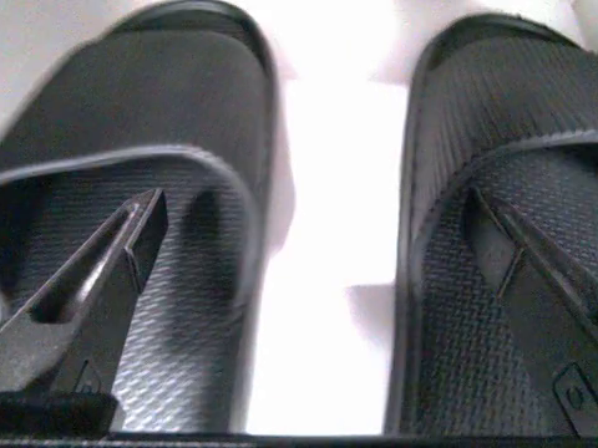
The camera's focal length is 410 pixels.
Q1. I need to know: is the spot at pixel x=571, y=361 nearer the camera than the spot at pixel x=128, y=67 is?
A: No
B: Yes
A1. B

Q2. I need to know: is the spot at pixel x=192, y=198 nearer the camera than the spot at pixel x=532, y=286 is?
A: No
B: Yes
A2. A

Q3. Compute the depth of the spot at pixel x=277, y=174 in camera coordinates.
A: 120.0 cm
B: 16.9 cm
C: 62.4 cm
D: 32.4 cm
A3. B

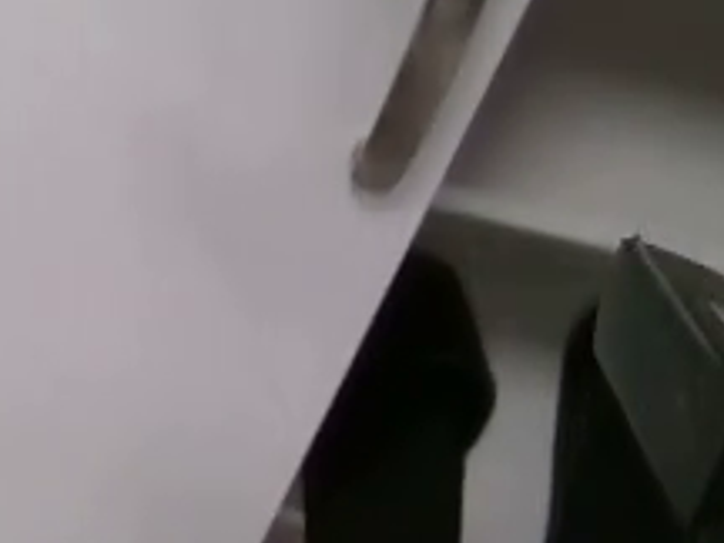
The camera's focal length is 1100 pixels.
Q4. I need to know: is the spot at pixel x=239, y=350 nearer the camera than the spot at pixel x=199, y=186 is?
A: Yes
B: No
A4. B

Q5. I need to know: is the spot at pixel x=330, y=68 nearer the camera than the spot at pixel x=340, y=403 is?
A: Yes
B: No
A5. A

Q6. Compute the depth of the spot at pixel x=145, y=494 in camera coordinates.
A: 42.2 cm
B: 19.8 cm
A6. A

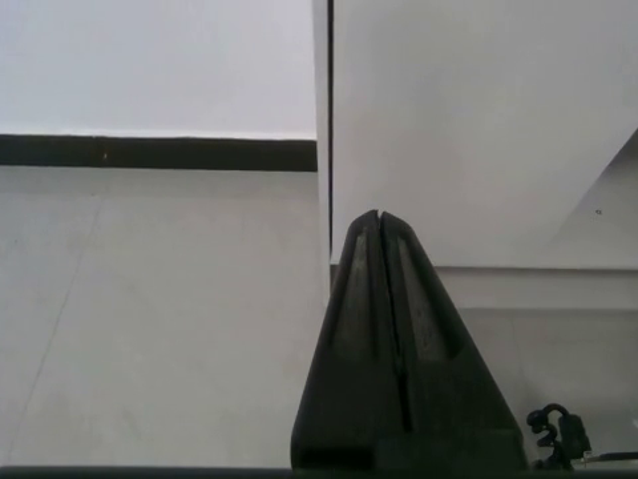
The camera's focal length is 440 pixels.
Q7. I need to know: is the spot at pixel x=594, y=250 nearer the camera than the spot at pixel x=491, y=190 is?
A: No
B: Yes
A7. A

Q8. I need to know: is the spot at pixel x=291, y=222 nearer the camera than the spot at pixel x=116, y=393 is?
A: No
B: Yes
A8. A

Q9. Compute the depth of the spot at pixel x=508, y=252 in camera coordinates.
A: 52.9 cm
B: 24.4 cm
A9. A

